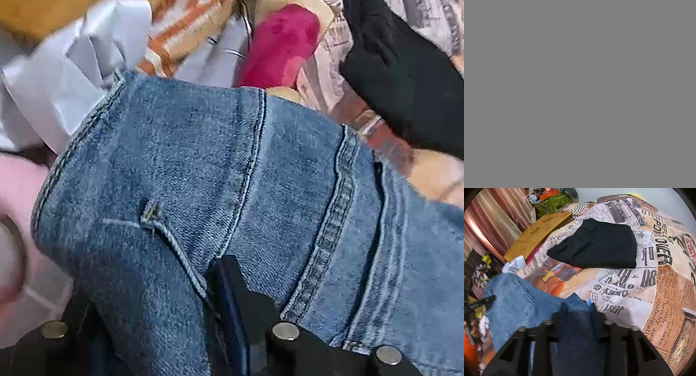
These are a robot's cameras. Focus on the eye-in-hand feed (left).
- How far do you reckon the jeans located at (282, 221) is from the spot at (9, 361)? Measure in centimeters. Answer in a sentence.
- A straight line from the jeans located at (282, 221) to the spot at (9, 361) would be 10 cm long.
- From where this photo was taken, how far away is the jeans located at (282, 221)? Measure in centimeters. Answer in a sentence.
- Relative to the camera, the jeans located at (282, 221) sits at a depth of 13 cm.
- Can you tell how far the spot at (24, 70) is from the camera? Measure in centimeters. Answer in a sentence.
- In camera coordinates, the spot at (24, 70) has a depth of 19 cm.
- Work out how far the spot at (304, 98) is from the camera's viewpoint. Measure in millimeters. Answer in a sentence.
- From the lens, the spot at (304, 98) is about 244 mm away.
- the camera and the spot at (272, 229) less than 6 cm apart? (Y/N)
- N
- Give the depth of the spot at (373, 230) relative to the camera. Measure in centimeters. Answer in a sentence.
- Along the camera's viewing axis, the spot at (373, 230) is 15 cm out.
